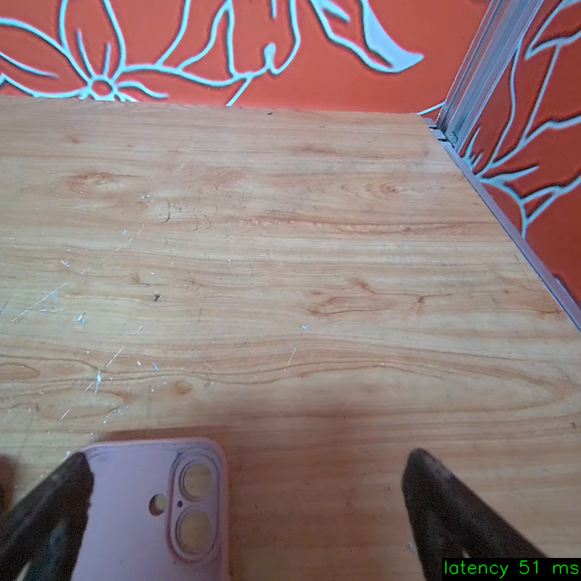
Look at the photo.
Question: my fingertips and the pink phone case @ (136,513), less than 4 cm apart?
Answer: no

